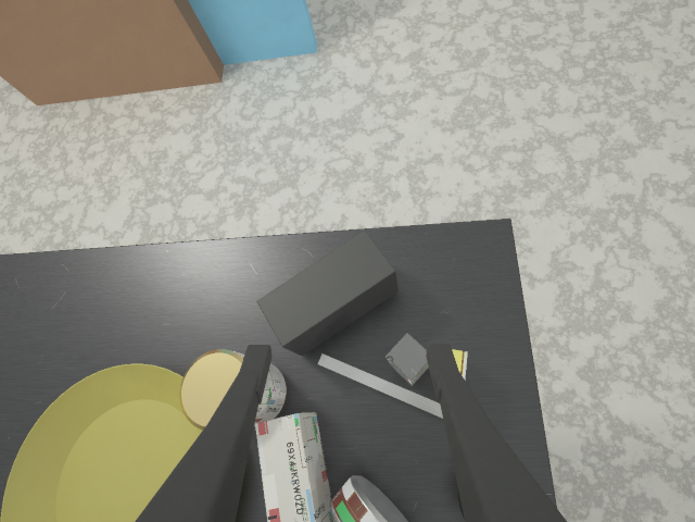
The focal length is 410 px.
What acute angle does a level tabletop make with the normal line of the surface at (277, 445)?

roughly 90 deg

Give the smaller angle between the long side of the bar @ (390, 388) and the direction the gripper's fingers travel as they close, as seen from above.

roughly 23 deg

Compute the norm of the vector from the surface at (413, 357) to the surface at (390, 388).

roughly 9.2 cm

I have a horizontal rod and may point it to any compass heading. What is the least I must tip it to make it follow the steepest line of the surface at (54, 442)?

roughly 36 deg

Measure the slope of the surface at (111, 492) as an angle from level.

roughly 0 deg

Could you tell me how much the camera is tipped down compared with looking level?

roughly 69 deg

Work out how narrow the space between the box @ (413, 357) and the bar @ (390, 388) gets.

roughly 0.6 cm

